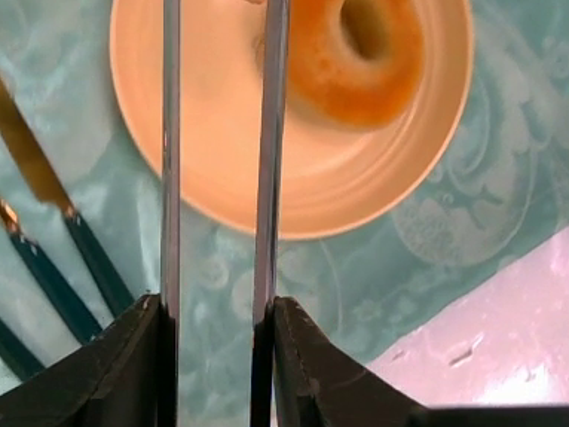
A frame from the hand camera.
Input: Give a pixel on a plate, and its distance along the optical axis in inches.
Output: (354, 185), 13.5 inches
